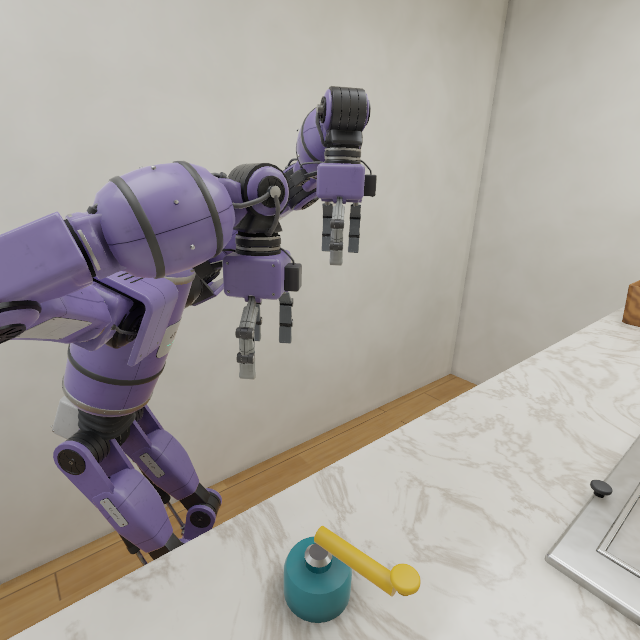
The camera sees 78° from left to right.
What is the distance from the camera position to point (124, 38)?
4.248 feet

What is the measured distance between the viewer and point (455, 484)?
31.47 inches

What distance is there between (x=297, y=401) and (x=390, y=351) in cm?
79.8

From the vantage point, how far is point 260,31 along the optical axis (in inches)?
61.63

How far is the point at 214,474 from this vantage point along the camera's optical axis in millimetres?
2032

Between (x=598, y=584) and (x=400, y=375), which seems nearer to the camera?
(x=598, y=584)

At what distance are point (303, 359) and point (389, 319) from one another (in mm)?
717

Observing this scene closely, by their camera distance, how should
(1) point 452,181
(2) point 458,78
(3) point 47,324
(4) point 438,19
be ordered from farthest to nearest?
1. (1) point 452,181
2. (2) point 458,78
3. (4) point 438,19
4. (3) point 47,324

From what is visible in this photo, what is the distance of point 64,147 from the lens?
50.14 inches

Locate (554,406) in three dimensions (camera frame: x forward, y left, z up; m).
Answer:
(1.099, -0.655, -0.242)

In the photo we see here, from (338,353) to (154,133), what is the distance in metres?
1.479

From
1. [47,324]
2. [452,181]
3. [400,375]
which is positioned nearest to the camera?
[47,324]

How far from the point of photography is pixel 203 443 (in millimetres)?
1936

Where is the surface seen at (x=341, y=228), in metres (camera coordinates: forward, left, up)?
(0.644, -0.035, 0.150)

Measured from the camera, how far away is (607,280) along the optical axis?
2352 mm

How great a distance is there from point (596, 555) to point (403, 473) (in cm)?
33.6

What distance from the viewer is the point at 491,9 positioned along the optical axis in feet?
7.881

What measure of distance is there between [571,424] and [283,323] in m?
0.837

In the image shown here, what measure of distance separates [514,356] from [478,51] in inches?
79.87

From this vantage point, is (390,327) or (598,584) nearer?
(598,584)

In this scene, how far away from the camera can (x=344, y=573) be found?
21.87 inches

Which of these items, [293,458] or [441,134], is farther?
[441,134]

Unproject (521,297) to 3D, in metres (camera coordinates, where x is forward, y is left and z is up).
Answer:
(2.764, -1.415, 0.158)
